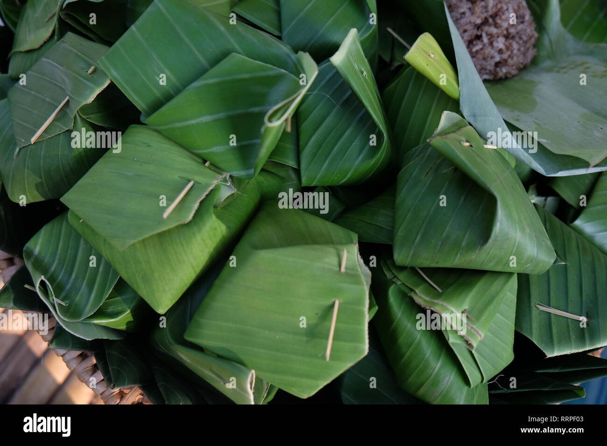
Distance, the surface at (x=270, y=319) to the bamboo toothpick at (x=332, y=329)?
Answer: 3.6 centimetres
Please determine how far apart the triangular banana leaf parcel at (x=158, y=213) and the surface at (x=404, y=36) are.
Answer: 25.3 centimetres
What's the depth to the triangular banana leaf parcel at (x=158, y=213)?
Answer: 38.3 centimetres
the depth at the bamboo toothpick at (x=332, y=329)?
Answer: 38.3 centimetres
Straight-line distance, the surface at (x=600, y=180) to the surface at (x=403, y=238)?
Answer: 17.0 centimetres
